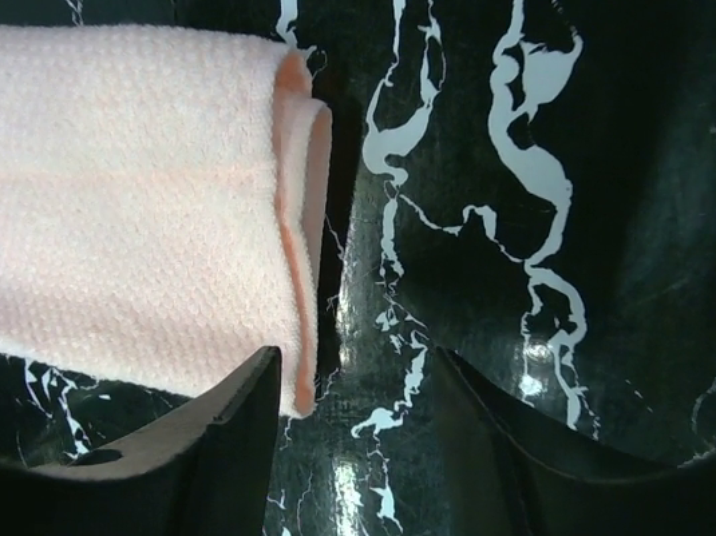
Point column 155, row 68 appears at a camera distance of 15.6 centimetres.
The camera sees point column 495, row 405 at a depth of 9.8 centimetres.
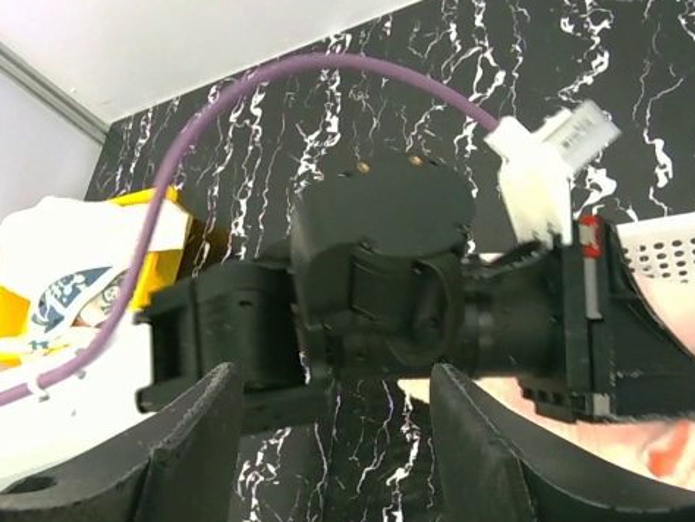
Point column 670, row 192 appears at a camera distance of 50.0 centimetres.
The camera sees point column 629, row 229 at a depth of 41.2 centimetres.
